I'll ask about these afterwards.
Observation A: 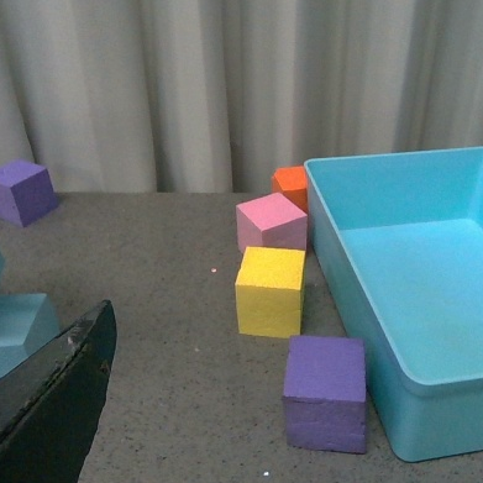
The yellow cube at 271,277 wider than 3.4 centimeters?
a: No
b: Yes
b
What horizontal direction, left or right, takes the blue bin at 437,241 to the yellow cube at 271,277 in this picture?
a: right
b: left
b
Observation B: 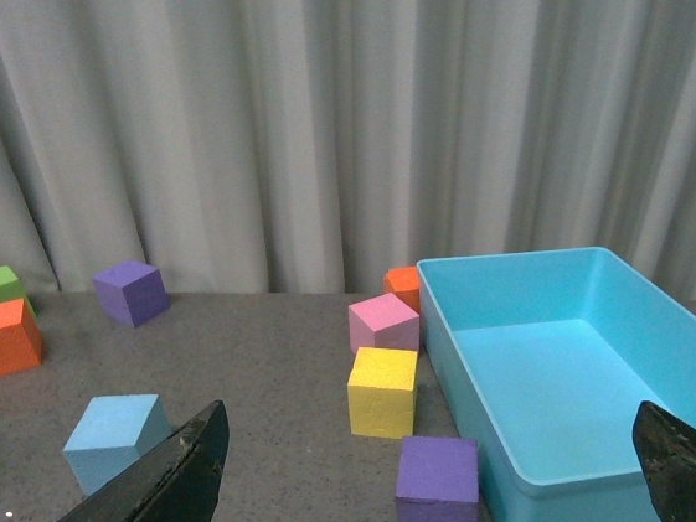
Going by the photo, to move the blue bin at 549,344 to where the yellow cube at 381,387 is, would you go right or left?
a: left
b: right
a
